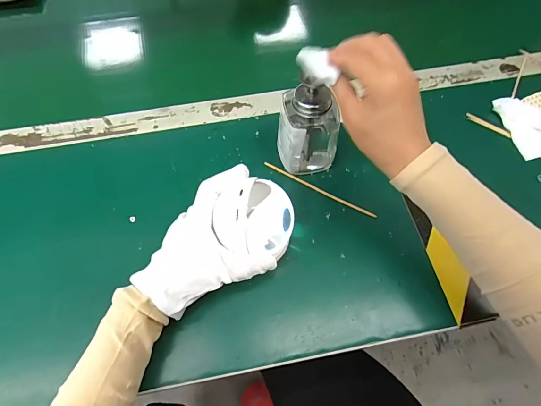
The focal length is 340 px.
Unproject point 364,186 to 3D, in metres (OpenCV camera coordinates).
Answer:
(0.110, -0.019, 0.402)

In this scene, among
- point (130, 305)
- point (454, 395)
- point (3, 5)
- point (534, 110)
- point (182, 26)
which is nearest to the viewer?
point (130, 305)

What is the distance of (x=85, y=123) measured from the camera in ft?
1.527

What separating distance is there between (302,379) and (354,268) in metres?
0.247

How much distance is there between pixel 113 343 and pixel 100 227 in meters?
0.158

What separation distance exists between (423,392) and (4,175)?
44.31 inches

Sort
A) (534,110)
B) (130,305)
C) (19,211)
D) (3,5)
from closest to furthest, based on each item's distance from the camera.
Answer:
1. (130,305)
2. (19,211)
3. (534,110)
4. (3,5)

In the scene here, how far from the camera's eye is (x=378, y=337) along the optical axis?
322 millimetres

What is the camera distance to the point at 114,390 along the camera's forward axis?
26.2cm

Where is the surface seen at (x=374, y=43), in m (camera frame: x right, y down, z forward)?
(0.086, -0.132, 0.284)

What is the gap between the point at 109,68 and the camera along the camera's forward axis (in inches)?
38.82

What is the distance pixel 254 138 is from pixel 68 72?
0.774m

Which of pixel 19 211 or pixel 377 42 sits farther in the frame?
pixel 19 211

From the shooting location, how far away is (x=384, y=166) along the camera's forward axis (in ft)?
0.949

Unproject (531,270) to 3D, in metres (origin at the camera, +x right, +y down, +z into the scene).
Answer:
(0.184, 0.048, 0.243)

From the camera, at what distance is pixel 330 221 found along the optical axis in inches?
14.96

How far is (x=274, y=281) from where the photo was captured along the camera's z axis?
0.349 meters

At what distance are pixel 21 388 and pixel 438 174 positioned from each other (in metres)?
0.404

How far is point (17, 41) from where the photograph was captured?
0.844m

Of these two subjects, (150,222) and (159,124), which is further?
(159,124)

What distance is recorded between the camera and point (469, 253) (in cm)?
27.4

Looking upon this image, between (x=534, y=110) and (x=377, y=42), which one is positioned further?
(x=534, y=110)

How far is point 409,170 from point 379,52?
0.320ft
